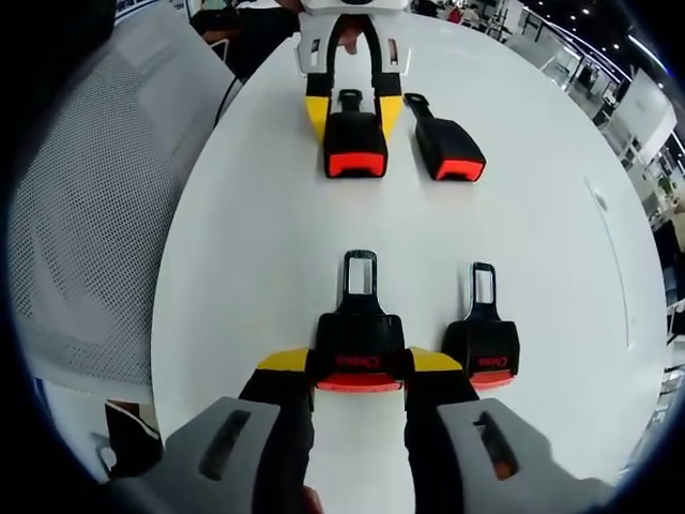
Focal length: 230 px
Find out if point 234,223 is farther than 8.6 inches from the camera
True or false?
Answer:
False.
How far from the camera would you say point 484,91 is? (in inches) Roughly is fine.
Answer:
About 11 inches.
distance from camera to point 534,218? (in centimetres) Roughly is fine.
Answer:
About 18 centimetres.
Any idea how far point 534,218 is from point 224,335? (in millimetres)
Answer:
About 304 millimetres.
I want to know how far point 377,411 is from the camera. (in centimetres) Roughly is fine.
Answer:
About 12 centimetres.
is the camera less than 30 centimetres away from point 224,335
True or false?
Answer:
True.
